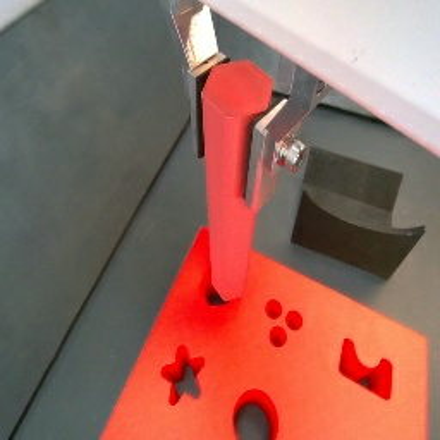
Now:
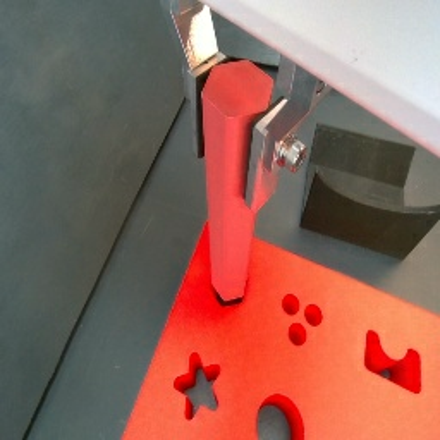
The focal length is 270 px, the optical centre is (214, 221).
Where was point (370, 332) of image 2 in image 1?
[346, 340]
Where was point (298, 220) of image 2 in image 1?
[289, 236]
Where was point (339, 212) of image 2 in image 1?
[326, 229]
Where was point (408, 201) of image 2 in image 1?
[394, 224]
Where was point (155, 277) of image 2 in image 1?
[152, 278]
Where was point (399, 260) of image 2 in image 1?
[385, 279]
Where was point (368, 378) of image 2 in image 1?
[342, 382]
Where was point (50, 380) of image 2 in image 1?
[50, 364]
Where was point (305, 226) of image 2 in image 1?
[296, 241]
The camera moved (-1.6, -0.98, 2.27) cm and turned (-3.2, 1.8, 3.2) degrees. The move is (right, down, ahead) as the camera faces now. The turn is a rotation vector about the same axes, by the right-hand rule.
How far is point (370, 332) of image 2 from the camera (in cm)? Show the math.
In image 1: (346, 340)
Lens distortion: small, but non-square pixels can throw off triangulation
Depth ≈ 22.8 cm
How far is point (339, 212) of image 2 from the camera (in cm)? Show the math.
In image 1: (326, 229)
Lens distortion: small
With the camera's turn undone = (326, 229) rotated by (3.2, -1.8, -3.2) degrees = (316, 208)
Parallax in x = 316 − 339 = -23 px
Pixels from centre = 316 − 214 = 102 px
Depth = (focal length × move right − pixels from centre × move ahead) ÷ parallax = (270 × (-1.6) − 102 × 2.27) ÷ (-23) = (-432 − 231.54) ÷ (-23) = -663.54 ÷ (-23) = 28.8 cm
